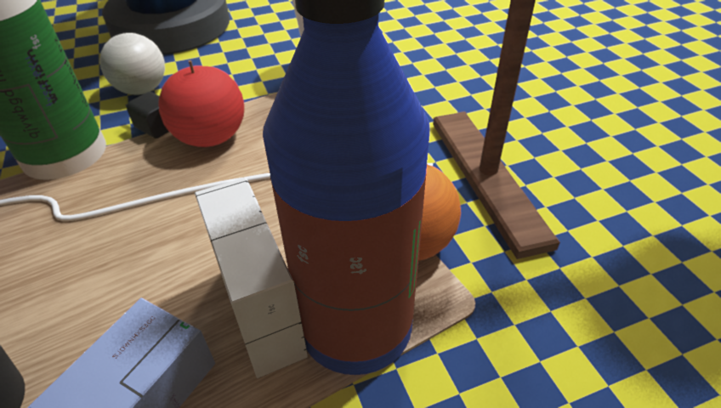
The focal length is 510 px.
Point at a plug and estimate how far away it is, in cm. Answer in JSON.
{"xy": [147, 115], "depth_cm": 42.4}
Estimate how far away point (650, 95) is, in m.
0.48
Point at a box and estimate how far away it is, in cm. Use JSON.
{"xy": [253, 276], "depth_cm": 24.1}
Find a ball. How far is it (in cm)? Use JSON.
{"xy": [132, 64], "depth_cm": 46.1}
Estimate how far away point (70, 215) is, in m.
0.37
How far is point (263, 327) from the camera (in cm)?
25.3
